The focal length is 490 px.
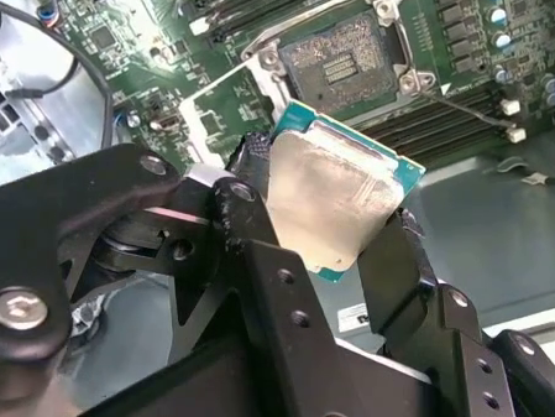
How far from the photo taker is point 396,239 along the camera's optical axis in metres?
0.142

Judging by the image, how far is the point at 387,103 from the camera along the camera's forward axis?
12.07 inches

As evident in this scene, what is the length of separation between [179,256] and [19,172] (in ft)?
0.603

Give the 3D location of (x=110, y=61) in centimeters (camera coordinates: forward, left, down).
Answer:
(30.3, 10.1, -8.9)

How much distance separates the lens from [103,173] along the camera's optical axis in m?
0.094

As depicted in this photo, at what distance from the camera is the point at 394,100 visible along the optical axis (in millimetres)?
305

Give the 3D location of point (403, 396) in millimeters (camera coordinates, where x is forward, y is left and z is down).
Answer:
(83, -22, 33)

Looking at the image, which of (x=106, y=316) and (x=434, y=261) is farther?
(x=106, y=316)

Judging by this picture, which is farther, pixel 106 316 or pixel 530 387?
pixel 106 316

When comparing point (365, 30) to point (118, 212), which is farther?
point (365, 30)

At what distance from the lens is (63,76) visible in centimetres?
32.0

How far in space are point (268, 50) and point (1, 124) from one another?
17.4 cm

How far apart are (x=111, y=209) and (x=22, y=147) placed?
0.643ft

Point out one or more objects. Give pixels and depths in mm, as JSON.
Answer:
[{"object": "thin locking lever", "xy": [474, 114], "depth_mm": 306}]

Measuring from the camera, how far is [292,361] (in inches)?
2.70

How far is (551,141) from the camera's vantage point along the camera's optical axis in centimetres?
30.4

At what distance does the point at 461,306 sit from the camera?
0.375 ft

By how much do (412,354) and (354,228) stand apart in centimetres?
5.2
